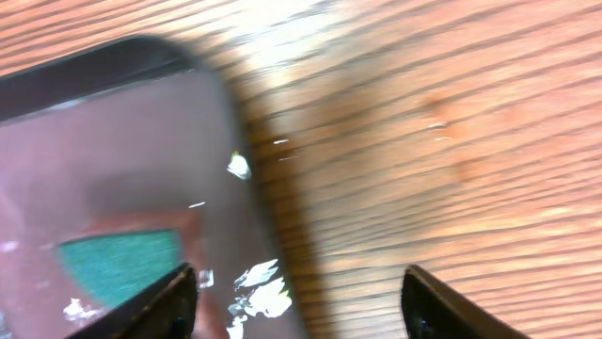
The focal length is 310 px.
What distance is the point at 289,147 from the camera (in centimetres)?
14.6

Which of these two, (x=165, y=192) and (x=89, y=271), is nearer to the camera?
(x=89, y=271)

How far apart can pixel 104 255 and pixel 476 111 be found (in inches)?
6.82

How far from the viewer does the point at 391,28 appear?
0.430 feet

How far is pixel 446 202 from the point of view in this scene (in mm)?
151

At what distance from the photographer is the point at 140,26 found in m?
0.134

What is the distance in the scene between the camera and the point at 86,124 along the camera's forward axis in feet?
0.468

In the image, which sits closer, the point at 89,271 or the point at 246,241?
the point at 89,271

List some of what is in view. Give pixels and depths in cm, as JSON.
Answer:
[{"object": "sponge", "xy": [118, 264], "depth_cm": 12.5}]

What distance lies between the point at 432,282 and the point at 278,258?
9.3 centimetres

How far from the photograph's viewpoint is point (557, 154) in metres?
0.143

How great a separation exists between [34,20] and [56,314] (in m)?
0.154

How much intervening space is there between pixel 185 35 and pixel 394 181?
0.118m

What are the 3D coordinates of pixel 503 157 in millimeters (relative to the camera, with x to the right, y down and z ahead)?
(98, -5, 144)

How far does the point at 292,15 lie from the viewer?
5.16 inches

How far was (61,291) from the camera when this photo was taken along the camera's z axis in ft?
0.550

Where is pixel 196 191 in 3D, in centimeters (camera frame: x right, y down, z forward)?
(-5.0, 1.1, 15.0)
